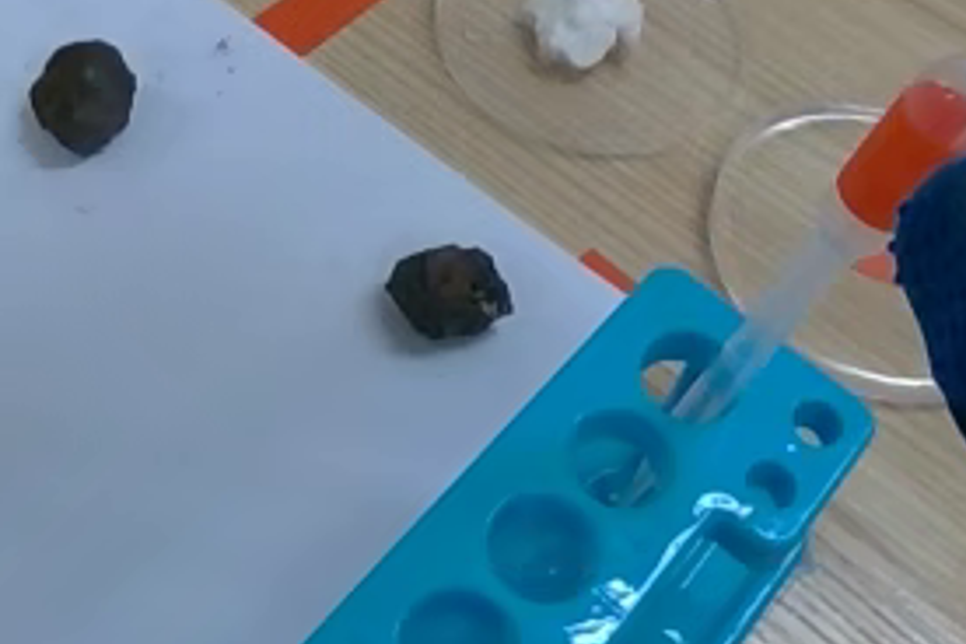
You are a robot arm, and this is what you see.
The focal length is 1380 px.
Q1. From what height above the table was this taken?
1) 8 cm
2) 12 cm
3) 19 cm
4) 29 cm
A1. 4

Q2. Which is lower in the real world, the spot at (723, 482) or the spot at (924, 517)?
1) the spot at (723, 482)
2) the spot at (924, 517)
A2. 2

